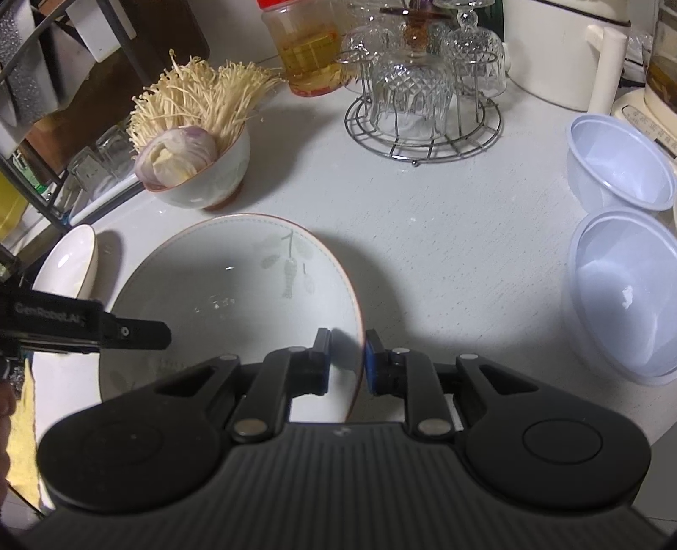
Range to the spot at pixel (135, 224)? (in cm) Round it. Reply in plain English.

Somewhere near 34 centimetres.

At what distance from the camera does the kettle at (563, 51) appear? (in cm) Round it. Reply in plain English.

It's roughly 22 centimetres from the lens.

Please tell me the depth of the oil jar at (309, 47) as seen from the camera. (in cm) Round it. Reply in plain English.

Close to 34 centimetres.

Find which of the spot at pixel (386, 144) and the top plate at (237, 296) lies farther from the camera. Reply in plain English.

The more distant is the spot at pixel (386, 144).

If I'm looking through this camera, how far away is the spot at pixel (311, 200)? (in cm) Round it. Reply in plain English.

The camera is 28 centimetres from the spot at pixel (311, 200).

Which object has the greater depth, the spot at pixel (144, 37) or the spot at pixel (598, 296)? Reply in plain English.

It's the spot at pixel (144, 37).

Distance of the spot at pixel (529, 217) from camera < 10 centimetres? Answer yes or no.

no

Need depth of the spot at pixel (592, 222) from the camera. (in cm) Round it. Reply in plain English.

Estimated at 15 centimetres.

